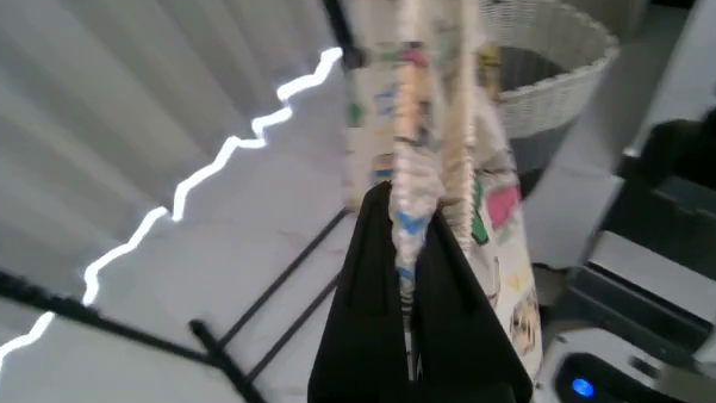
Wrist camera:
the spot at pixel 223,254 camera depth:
1.27 metres
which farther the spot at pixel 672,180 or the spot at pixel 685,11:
the spot at pixel 685,11
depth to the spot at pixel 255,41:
1.41 metres
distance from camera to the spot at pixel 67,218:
1.22 metres
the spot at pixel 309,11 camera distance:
1.51 metres
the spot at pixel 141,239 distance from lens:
1.39 metres
